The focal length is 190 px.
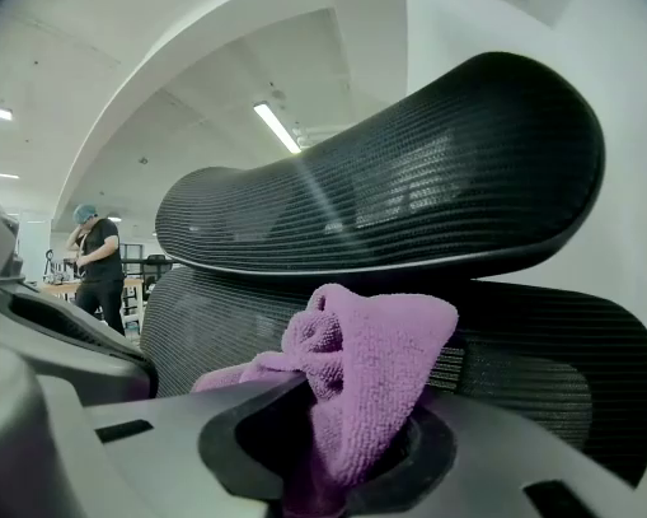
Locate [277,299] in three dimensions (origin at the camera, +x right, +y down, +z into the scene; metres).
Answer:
(-0.040, 0.035, 0.161)

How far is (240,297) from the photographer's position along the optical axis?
183 millimetres

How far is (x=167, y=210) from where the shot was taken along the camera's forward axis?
8.26 inches

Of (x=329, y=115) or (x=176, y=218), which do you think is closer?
(x=176, y=218)

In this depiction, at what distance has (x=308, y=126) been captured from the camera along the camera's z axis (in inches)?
111.82

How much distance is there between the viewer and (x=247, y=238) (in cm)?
16.2

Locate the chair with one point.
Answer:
[140, 269]

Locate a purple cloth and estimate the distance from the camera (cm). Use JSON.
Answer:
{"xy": [370, 355], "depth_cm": 6.1}

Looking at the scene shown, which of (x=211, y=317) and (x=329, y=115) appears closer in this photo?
(x=211, y=317)

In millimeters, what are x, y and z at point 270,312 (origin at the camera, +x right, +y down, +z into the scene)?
(-47, 46, 161)

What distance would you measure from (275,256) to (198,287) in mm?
150

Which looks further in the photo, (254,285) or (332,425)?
(254,285)

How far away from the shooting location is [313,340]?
8.7 centimetres

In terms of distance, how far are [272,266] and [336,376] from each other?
90 millimetres

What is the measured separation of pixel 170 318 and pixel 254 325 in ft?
0.538

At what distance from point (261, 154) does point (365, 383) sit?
437.4 cm

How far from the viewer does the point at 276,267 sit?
13.6cm

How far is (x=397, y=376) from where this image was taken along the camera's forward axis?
0.057 meters

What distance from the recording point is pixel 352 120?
2.473m
